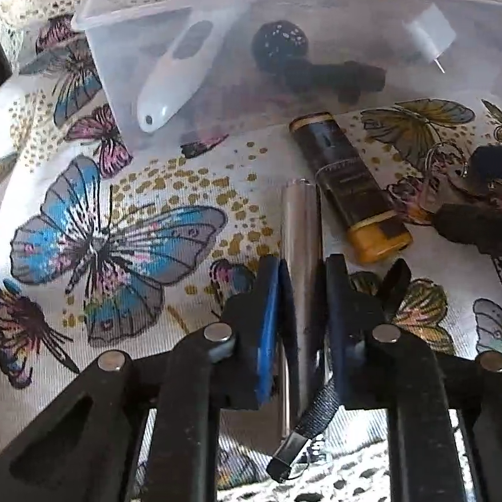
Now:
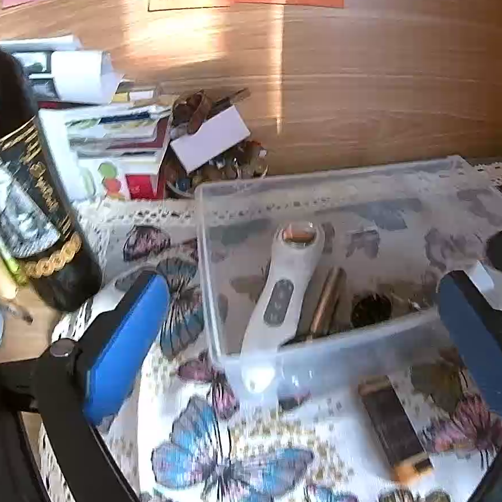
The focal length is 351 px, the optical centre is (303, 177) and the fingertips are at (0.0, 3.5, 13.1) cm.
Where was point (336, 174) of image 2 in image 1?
out of view
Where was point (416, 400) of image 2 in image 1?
[373, 149]
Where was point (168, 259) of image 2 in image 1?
[78, 40]
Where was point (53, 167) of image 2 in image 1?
out of view
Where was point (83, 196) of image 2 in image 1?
out of view
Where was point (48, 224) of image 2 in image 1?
out of view
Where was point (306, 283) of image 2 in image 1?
[228, 28]
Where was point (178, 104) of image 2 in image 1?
out of view
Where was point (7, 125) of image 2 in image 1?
out of view
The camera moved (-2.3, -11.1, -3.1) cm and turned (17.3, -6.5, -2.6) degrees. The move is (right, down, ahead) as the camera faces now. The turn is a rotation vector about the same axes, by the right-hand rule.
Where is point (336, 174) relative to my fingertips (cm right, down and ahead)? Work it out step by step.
Same point in image 1: out of view, so can't triangulate
Depth ≈ 29.6 cm
Right of the camera = (x − centre x) × depth ÷ focal length = (336 − 303) × 29.6 ÷ 351 = 2.8 cm
Down from the camera = (y − centre y) × depth ÷ focal length = (174 − 177) × 29.6 ÷ 351 = -0.3 cm
From the fingertips = (right, down, depth) − fingertips = (2.8, -0.3, 29.6) − (0.0, 3.5, 13.1) = (2.8, -3.8, 16.5) cm
Between the fingers? no
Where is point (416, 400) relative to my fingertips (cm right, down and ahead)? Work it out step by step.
Same point in image 1: (373, 149)
Lens distortion: too large to triangulate
Depth ≈ 19.1 cm
Right of the camera ≈ 7.5 cm
Down from the camera ≈ 14.8 cm
From the fingertips = (right, down, depth) − fingertips = (7.5, 14.8, 19.1) − (0.0, 3.5, 13.1) = (7.5, 11.3, 6.0) cm
Between the fingers? no
